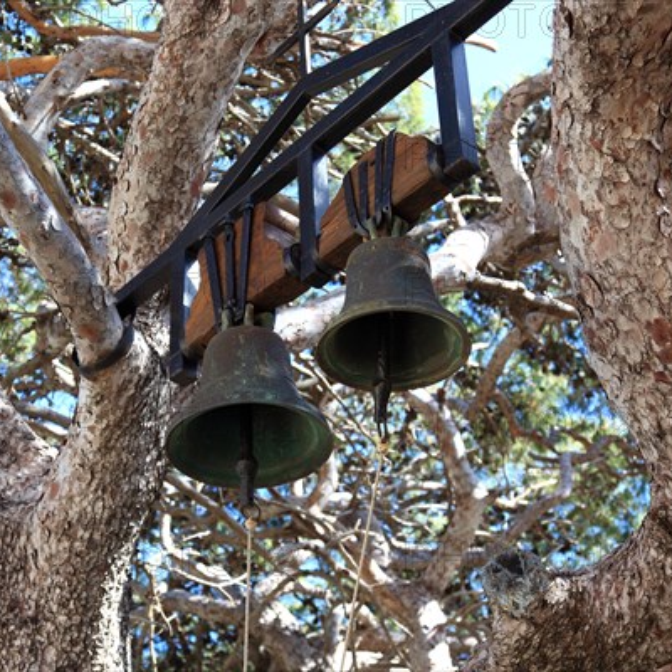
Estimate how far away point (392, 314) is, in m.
2.668
